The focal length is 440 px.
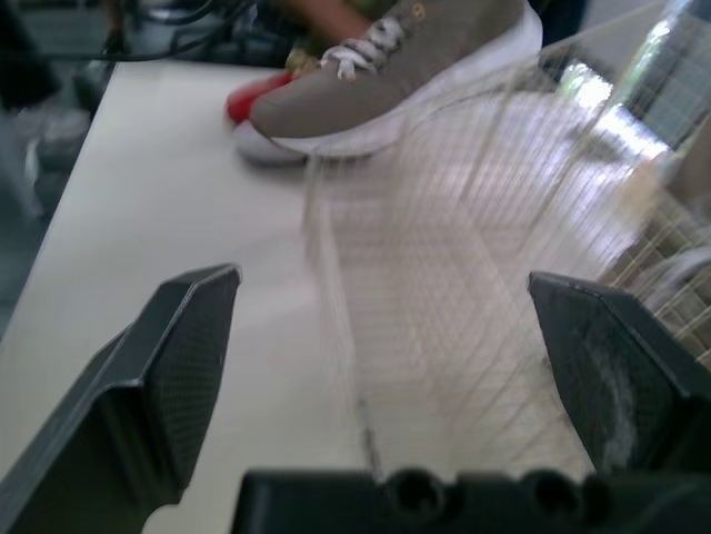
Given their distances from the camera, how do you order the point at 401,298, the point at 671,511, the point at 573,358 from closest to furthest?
the point at 671,511 < the point at 573,358 < the point at 401,298

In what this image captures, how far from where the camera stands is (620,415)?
0.223ft

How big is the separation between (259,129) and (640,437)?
36.7cm

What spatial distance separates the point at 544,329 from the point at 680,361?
0.110ft

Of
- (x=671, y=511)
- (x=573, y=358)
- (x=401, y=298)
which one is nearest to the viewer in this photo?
(x=671, y=511)

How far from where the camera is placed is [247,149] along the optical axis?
1.438 ft

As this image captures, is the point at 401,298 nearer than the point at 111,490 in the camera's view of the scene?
No

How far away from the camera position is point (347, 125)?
1.195ft

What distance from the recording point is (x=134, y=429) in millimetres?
61

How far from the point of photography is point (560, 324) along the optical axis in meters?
0.089

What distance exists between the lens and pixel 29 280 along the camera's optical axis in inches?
13.32

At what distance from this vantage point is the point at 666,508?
0.158 ft

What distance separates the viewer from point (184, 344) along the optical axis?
7.0 cm

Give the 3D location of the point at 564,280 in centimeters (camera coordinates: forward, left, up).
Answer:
(9.1, -4.4, -0.3)

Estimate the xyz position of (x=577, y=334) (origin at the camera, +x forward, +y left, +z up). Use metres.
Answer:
(0.081, -0.042, -0.013)

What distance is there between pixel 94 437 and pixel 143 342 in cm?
1.4

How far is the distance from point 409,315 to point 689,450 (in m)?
0.266

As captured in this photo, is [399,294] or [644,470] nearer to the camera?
[644,470]

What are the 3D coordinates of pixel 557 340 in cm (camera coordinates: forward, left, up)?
(8.9, -4.1, -1.5)

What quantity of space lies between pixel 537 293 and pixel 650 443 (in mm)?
43

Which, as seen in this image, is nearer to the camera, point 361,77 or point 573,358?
point 573,358

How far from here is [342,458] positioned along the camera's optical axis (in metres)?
0.249

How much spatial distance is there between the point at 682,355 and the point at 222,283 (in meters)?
0.081
